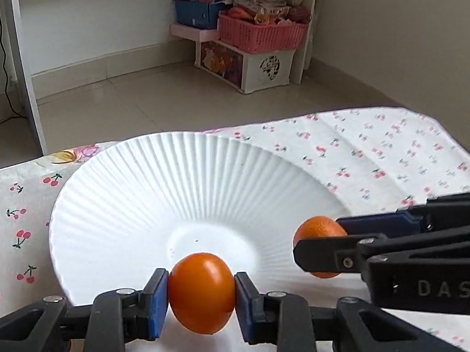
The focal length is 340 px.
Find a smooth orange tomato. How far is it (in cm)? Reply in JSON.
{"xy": [201, 293], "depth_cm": 13.2}
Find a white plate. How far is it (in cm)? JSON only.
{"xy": [139, 186], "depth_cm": 23.9}
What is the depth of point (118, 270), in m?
0.182
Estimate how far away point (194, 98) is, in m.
1.091
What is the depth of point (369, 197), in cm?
28.8
